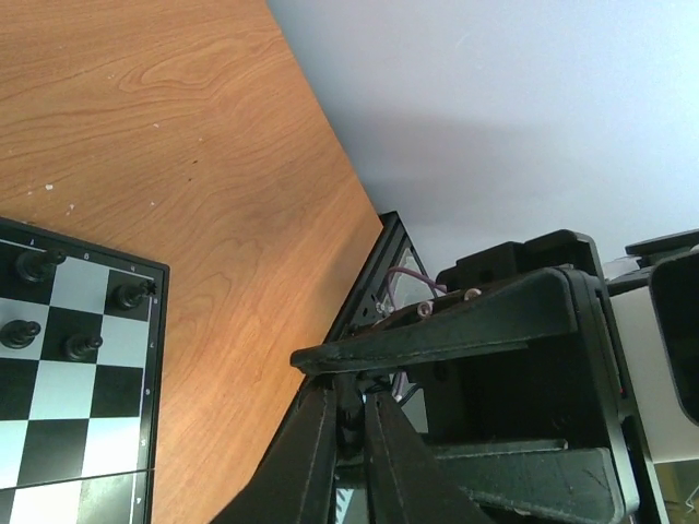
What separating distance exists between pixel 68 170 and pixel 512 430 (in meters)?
0.316

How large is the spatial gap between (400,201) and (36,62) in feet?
1.853

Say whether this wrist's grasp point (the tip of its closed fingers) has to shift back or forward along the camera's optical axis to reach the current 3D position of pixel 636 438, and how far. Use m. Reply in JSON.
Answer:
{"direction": "forward", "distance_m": 0.030}

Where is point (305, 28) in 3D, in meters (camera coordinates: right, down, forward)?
(-0.063, -0.364, 0.659)

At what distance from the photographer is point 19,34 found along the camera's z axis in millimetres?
291

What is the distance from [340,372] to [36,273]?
227 mm

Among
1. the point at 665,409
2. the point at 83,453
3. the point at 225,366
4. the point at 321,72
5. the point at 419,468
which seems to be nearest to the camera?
the point at 419,468

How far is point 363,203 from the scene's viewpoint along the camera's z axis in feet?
2.216

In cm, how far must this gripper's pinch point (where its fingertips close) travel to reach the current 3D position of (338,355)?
1.5

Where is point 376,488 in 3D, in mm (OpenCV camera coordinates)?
(4, 33, 62)

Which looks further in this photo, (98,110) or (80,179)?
(98,110)

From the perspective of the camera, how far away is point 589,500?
107 millimetres

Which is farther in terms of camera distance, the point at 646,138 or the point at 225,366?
the point at 646,138

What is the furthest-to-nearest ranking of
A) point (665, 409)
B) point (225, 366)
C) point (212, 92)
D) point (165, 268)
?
1. point (212, 92)
2. point (225, 366)
3. point (165, 268)
4. point (665, 409)

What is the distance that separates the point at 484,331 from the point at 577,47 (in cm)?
60.4

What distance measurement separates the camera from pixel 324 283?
52.7cm

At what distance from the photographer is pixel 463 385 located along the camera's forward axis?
155 mm

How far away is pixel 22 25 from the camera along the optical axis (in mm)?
294

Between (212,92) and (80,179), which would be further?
(212,92)

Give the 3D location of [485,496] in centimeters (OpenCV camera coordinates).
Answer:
(3.3, 5.6, 10.1)

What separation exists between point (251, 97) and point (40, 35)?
22.5 cm

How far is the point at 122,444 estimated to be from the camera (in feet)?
0.860

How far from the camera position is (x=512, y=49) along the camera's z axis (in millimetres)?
587

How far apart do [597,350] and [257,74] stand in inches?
19.88

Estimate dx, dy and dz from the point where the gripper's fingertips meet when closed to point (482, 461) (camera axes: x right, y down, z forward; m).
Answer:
(0.032, 0.013, 0.008)

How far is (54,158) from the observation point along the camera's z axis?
28.9 cm

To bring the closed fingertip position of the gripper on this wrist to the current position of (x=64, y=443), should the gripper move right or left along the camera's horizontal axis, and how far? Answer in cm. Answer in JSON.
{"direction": "left", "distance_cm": 15.8}
